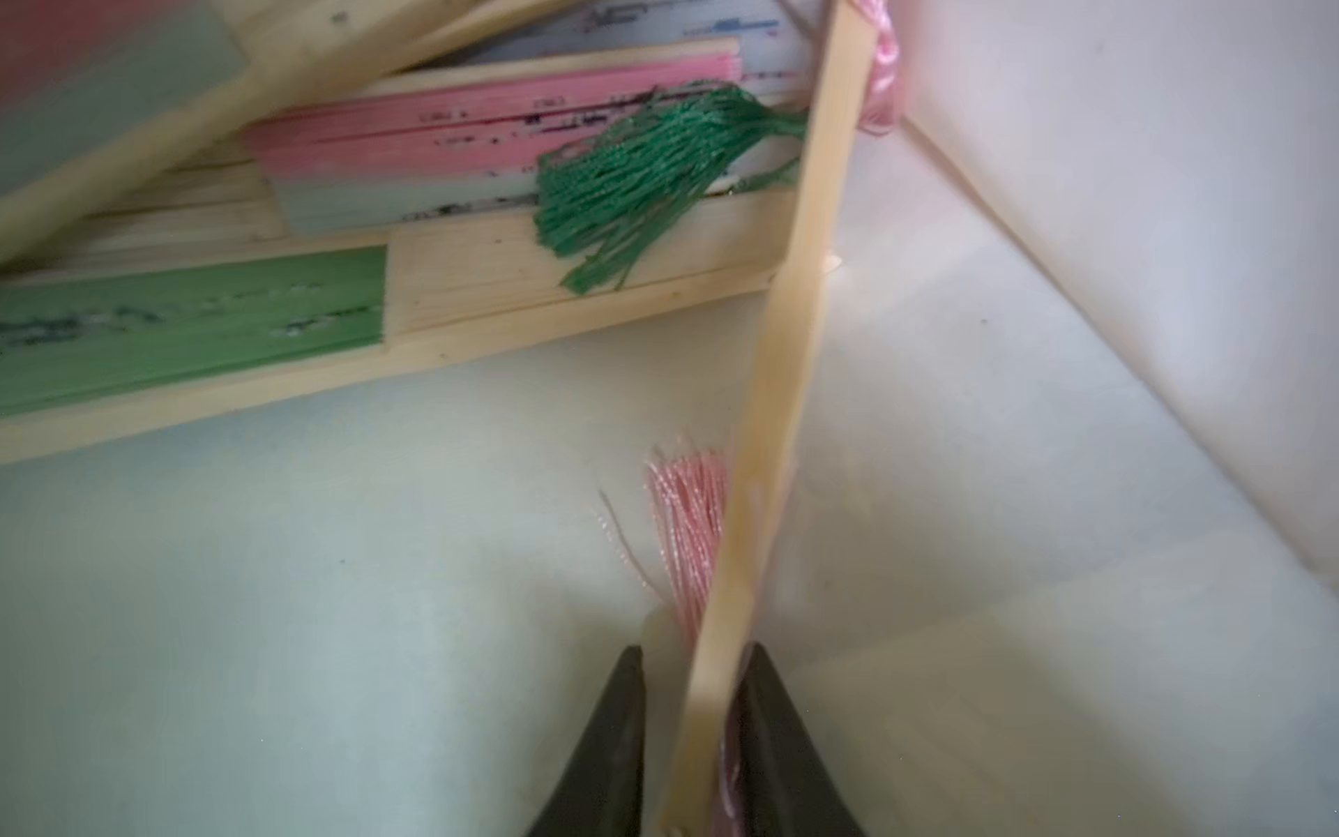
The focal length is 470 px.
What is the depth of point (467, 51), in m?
0.099
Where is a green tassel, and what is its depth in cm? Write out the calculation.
Pixel: (621, 181)
Endpoints: (549, 247), (741, 90)
Size in the image = √((741 - 549)² + (247 - 90)²) = 248 px
Real size ≈ 5.6 cm
Distance from the camera = focal length · real size / size in the image = 470 · 5.6 / 248 = 10.6 cm
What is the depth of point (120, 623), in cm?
9.1
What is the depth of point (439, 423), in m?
0.111
